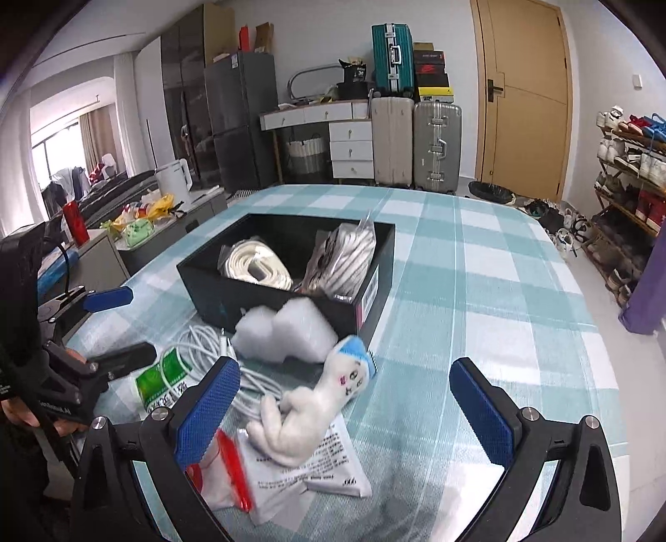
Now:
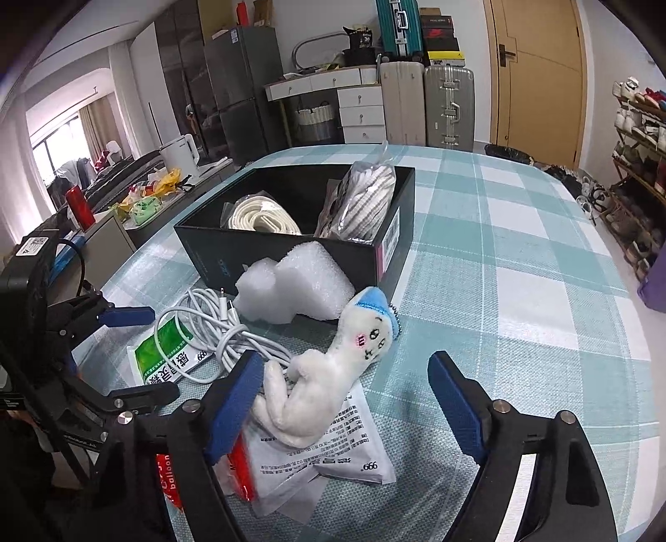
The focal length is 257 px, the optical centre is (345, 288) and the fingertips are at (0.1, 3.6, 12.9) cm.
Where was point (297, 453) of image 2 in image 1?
[289, 471]
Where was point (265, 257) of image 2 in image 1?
[261, 305]
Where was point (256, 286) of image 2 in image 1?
[254, 331]
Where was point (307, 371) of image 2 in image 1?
[298, 404]
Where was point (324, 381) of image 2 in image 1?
[311, 412]
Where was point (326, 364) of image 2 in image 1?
[314, 398]
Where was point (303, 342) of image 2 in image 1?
[293, 378]
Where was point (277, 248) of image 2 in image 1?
[272, 297]
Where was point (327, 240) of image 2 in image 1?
[316, 296]
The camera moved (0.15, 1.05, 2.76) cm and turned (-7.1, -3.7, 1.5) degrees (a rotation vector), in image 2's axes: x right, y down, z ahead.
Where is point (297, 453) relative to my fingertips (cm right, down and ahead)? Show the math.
Same point in image 1: (289, 471)
Lens distortion: too large to triangulate
Depth by eye ≈ 11.3 cm
Right of the camera ≈ -2.5 cm
Down from the camera ≈ 8.7 cm
Offset = (right, down, depth) - fingertips = (-2.5, 8.7, 11.3) - (0.1, 3.6, 12.9) = (-2.6, 5.1, -1.6) cm
Between the fingers? no
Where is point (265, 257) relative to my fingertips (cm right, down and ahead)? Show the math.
Same point in image 1: (261, 305)
Lens distortion: too large to triangulate
Depth by eye ≈ 15.4 cm
Right of the camera ≈ -5.0 cm
Down from the camera ≈ -1.9 cm
Offset = (right, down, depth) - fingertips = (-5.0, -1.9, 15.4) - (0.1, 3.6, 12.9) = (-5.1, -5.5, 2.5) cm
Between the fingers? no
